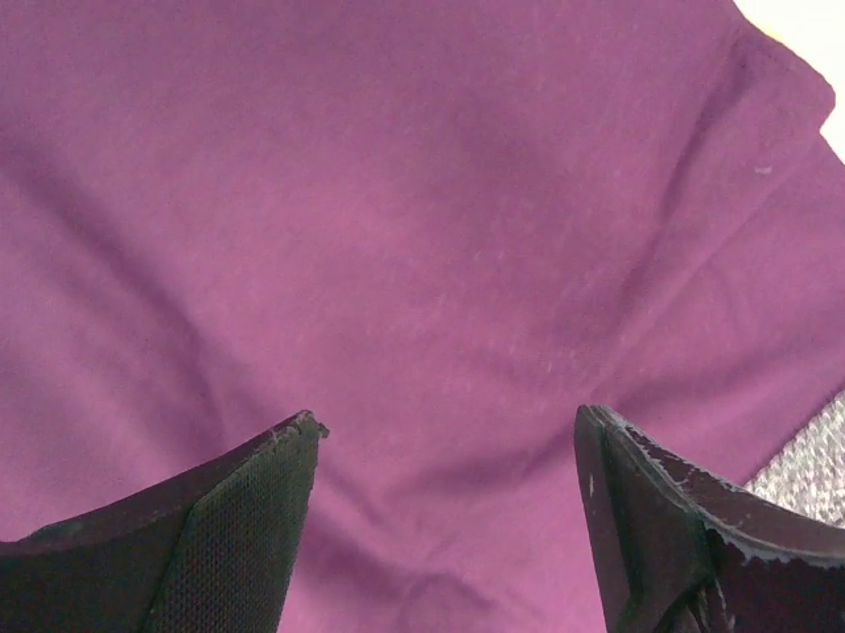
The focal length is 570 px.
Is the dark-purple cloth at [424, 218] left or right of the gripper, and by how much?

19 millimeters left

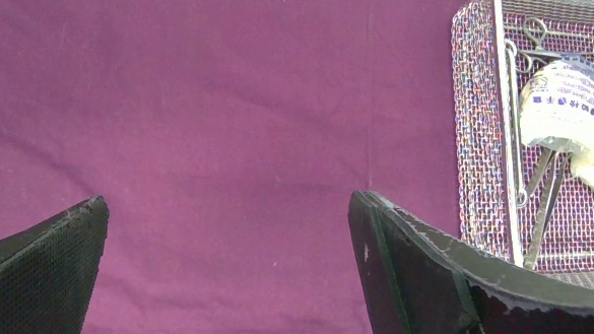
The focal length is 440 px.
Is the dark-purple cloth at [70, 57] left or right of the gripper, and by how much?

128 millimeters left

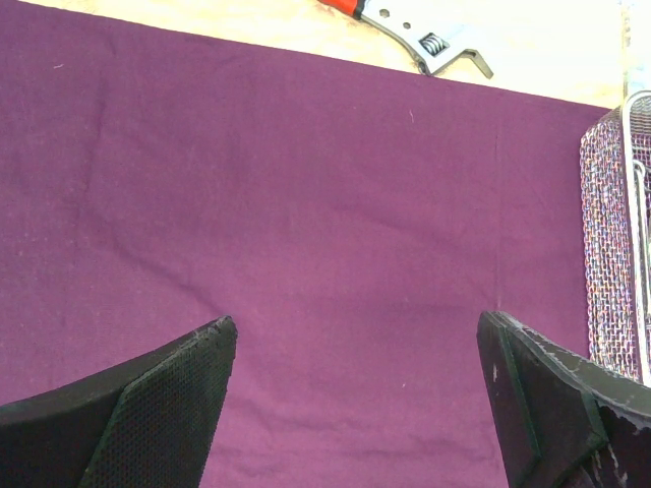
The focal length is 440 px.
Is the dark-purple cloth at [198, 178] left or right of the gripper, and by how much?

129 millimeters left

